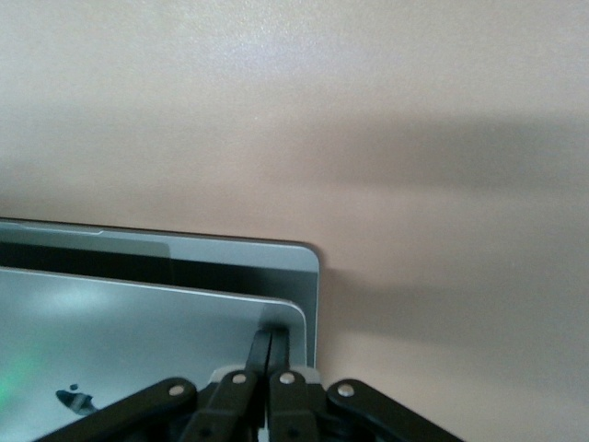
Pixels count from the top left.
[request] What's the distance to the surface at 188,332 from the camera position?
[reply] about 17 cm
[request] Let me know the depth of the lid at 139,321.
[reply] about 18 cm
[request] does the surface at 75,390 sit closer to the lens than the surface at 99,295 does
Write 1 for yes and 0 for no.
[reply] 0
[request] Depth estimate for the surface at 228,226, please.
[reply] about 20 cm
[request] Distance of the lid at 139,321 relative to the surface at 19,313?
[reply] about 7 cm
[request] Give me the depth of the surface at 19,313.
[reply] about 19 cm
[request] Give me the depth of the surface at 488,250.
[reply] about 18 cm
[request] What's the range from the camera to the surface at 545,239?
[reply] about 18 cm
